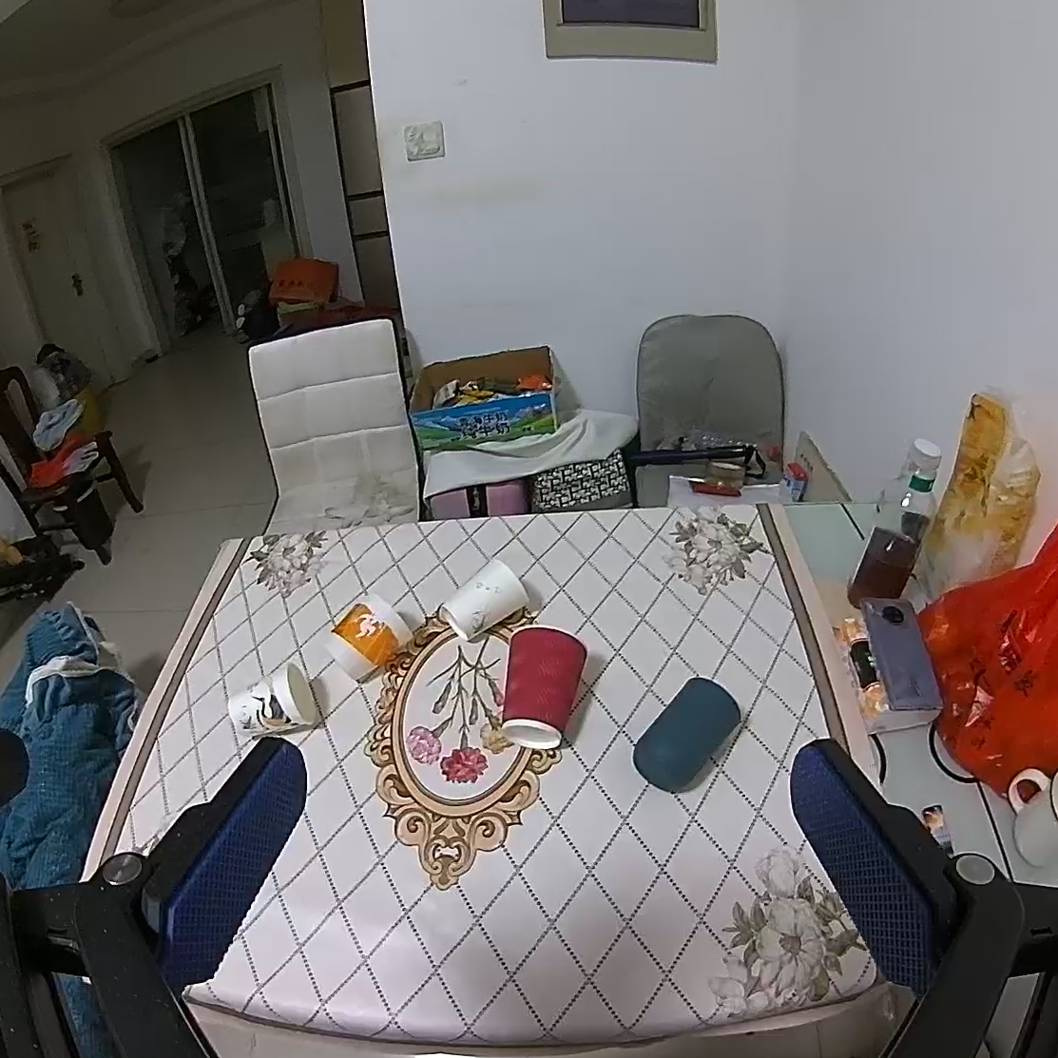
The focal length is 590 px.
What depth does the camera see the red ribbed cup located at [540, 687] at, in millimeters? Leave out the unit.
581
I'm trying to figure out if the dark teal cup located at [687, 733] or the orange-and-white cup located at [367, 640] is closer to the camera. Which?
dark teal cup
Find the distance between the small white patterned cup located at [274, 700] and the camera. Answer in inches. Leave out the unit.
23.0
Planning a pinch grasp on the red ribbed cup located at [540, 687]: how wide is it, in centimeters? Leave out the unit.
7.9
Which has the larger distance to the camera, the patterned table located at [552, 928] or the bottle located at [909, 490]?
bottle
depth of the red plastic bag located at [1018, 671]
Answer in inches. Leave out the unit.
17.9
